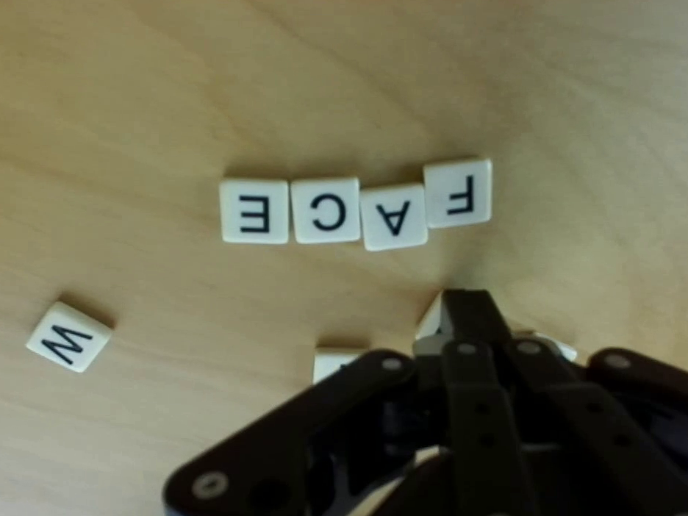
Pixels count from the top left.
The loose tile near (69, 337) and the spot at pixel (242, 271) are 0.056 m apart.
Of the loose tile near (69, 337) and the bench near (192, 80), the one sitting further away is the loose tile.
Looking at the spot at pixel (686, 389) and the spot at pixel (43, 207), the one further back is the spot at pixel (43, 207).
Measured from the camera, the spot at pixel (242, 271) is 0.164 m away.
